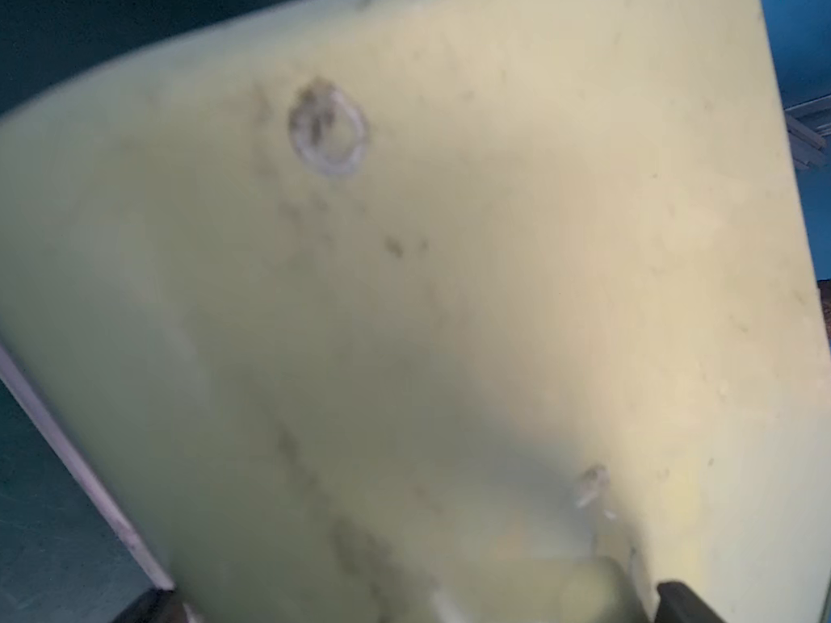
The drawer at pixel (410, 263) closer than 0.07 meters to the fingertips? Yes
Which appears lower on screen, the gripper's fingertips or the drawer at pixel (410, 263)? The gripper's fingertips
